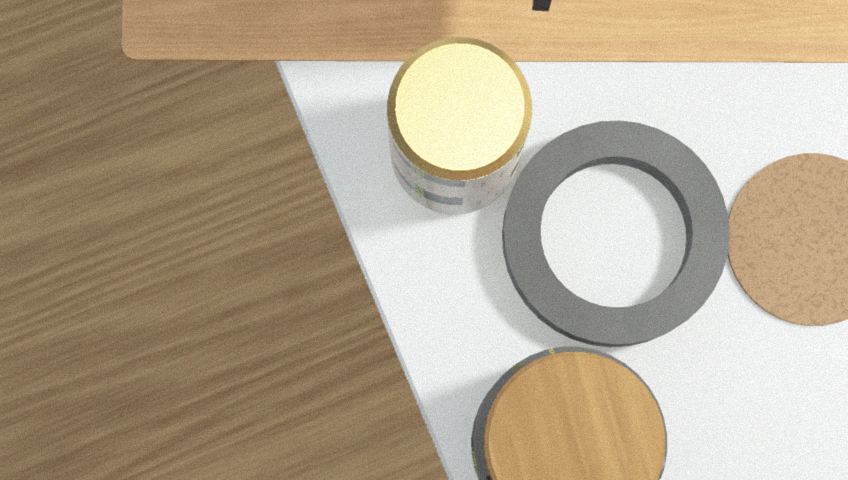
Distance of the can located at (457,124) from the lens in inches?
33.3 in

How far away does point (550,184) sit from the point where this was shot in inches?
37.1 in

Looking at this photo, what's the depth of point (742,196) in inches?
37.8 in

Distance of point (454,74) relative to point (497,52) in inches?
0.9 in

